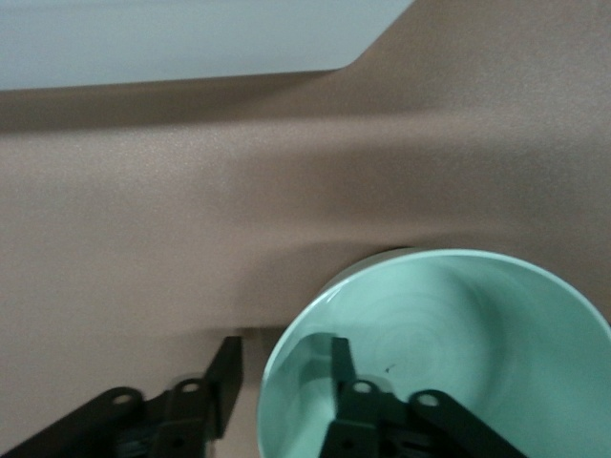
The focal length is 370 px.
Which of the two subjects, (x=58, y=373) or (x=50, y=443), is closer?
(x=50, y=443)

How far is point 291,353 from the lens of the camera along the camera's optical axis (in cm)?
15.4

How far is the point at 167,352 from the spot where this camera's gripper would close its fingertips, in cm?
5.4

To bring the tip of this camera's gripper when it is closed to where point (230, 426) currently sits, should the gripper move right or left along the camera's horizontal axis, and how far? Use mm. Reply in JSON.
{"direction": "left", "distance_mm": 26}

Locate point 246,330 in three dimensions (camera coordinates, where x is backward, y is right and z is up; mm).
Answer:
(-162, -27, -43)

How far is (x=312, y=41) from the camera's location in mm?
123

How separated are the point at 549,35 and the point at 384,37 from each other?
0.06 meters

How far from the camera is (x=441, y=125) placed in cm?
14.3

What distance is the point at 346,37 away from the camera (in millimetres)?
123

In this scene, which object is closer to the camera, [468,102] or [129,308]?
[468,102]

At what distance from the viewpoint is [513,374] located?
158 mm

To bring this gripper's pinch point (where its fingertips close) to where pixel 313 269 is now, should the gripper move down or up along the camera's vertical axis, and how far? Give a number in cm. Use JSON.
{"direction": "up", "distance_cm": 4.7}

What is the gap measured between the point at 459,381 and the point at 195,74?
0.17 m

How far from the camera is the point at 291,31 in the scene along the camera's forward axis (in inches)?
4.61

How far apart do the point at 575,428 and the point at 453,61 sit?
5.55 inches

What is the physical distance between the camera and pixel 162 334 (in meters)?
0.16

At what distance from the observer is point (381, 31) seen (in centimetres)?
12.4

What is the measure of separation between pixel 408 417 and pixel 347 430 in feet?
0.09

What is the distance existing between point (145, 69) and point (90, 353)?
125 millimetres

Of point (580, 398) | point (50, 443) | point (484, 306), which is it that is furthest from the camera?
point (484, 306)

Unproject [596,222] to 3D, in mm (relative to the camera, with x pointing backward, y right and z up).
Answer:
(-150, 117, 4)

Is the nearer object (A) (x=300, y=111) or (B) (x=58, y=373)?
(A) (x=300, y=111)

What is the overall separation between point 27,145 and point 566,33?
0.21 m

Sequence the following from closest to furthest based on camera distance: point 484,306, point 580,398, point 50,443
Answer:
point 50,443 → point 580,398 → point 484,306

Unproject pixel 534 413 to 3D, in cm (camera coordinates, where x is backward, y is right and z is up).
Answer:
(-14.7, 9.0, -7.2)

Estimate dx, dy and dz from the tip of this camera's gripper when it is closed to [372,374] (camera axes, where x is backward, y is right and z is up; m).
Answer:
(-0.003, 0.039, -0.002)

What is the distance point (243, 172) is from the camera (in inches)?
5.81
